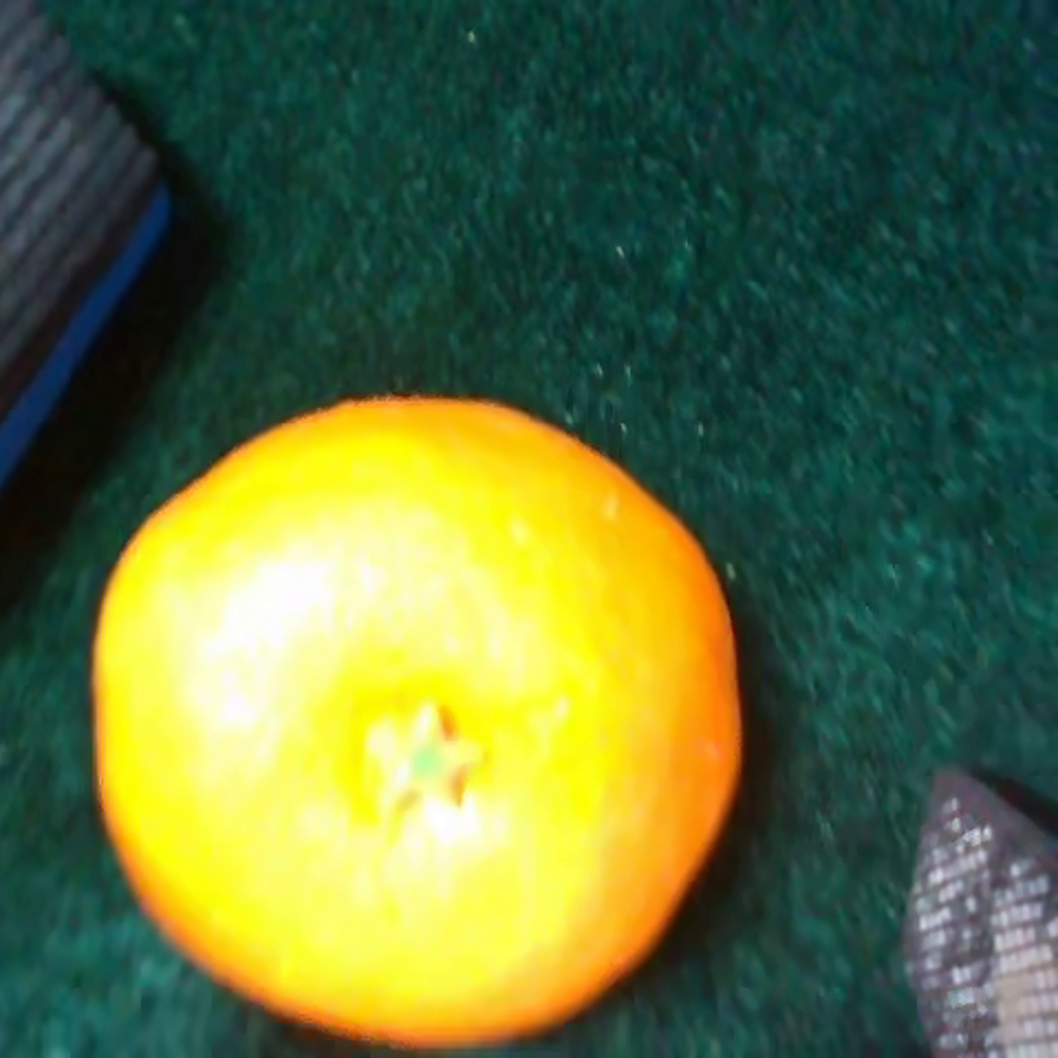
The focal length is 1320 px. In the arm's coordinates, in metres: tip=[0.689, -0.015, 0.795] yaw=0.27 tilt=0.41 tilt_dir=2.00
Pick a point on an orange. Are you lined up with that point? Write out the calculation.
Orange: at (417, 715)
Spot straight below the gripper: (402, 848)
Gap right in the image: about 0.002 m
Gap up in the image: about 0.013 m
Image right, in the arm's axes = (cos(yaw), sin(yaw)) = (cos(0.27), sin(0.27)) = (0.964, 0.267)
Image up, in the arm's axes = (-sin(yaw), cos(yaw)) = (-0.267, 0.964)
Move = gap right * image right + gap up * image up = 0.002 * (0.964, 0.267) + 0.013 * (-0.267, 0.964) = (-0.002, 0.013) m
New position = tip + move = (0.689, -0.015) + (-0.002, 0.013) = (0.687, -0.002) m
Distance to move = sqrt((-0.002)^2 + 0.013^2) = 0.013 m
Lined up (within 0.02 m)? 0.013 < 0.02, so yes
